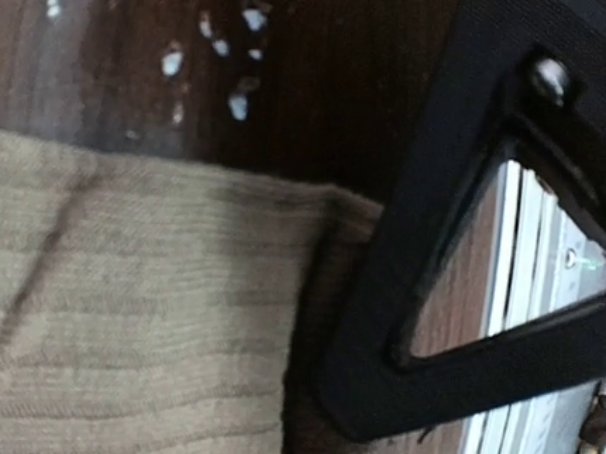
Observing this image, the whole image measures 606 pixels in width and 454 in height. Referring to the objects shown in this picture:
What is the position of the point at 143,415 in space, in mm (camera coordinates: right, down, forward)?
(-23, 26, 61)

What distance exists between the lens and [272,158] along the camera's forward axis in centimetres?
7.7

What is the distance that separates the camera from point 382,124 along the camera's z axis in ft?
0.318

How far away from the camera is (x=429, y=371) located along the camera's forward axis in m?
0.068

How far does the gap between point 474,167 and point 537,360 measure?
1.15 inches

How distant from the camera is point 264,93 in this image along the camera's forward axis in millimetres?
74

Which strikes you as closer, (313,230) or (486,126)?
(486,126)

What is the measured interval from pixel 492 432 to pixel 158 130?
0.592 feet

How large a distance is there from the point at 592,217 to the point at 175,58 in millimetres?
77

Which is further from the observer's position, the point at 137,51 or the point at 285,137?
the point at 285,137

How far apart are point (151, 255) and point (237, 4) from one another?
0.132ft

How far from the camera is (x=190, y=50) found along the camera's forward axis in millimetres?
64

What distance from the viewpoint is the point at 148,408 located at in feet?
0.201

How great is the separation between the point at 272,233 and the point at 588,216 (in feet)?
0.195

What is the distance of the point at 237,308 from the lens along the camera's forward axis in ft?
0.237

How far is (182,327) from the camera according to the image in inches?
2.57

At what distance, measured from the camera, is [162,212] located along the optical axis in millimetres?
63

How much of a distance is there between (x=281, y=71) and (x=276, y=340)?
1.77 inches

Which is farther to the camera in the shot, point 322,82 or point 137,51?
point 322,82

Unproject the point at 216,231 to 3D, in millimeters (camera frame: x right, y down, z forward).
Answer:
(-13, 1, 70)

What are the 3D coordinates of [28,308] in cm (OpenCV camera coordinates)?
(-3.3, 0.9, 4.9)
